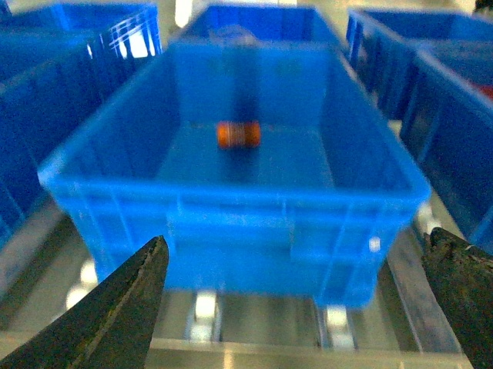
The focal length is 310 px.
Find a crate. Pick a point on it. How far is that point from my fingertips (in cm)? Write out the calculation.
Where the fingertips would meet: pixel (278, 260), depth ≈ 10.1 cm
Crate: pixel (296, 215), depth ≈ 24.9 cm
Ahead = object depth − fingertip depth = 24.9 − 10.1 = 14.8 cm
Right of the fingertips ≈ 2.8 cm
Down from the fingertips ≈ -0.2 cm
Straight-line distance = √(ahead² + right² + down²) = √(14.8² + 2.8² + (-0.2)²) = 15.1 cm
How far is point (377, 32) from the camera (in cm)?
74.1
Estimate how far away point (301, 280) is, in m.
0.316
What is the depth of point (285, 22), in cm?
94.8
